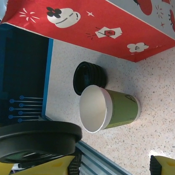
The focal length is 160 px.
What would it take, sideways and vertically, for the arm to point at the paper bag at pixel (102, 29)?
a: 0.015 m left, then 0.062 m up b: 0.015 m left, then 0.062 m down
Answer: a: 0.015 m left, then 0.062 m up
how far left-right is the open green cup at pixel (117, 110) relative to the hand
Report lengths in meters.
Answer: 0.008 m right
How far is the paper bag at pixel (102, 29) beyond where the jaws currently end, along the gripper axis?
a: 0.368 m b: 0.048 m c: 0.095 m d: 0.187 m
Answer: d: 0.187 m
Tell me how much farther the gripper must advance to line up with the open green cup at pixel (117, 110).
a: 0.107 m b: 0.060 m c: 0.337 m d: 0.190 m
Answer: d: 0.190 m
